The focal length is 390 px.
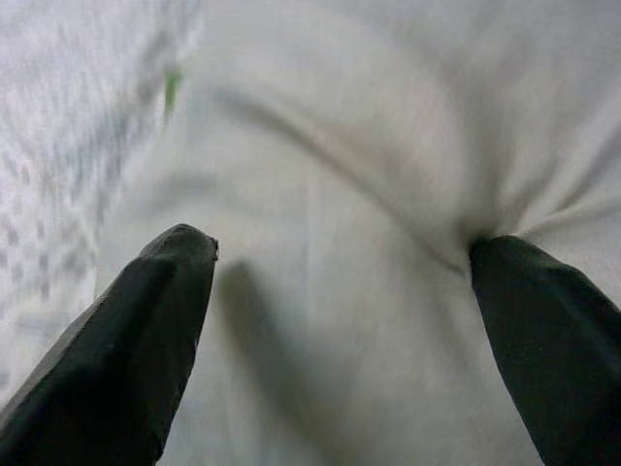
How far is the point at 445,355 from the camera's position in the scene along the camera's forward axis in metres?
0.09

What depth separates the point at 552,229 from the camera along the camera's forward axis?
0.10 meters

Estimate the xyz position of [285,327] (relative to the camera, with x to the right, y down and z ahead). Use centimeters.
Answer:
(-0.6, 2.5, 10.1)

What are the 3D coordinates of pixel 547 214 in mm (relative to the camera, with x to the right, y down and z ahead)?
(58, -4, 96)

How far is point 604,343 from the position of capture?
61 mm

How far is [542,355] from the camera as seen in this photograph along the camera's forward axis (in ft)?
0.24

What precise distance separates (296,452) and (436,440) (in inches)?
1.34

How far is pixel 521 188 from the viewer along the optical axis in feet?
0.32

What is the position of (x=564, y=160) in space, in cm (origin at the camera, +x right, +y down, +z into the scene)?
(6.1, -1.7, 9.5)

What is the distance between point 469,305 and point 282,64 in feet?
0.26

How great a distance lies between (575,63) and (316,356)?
0.312 ft

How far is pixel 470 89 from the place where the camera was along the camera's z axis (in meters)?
0.10

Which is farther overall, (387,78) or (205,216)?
(205,216)

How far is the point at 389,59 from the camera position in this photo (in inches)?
3.86

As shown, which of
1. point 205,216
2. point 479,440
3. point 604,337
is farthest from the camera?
point 205,216

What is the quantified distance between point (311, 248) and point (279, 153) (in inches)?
1.11

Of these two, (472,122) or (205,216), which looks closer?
(472,122)

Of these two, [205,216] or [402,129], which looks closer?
[402,129]

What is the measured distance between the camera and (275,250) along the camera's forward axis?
0.344 ft

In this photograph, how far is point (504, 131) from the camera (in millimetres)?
97

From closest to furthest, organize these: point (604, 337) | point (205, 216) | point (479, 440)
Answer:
point (604, 337) → point (479, 440) → point (205, 216)

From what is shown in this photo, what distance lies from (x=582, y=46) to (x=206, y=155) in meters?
0.10

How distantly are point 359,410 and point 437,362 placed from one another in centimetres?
2.2
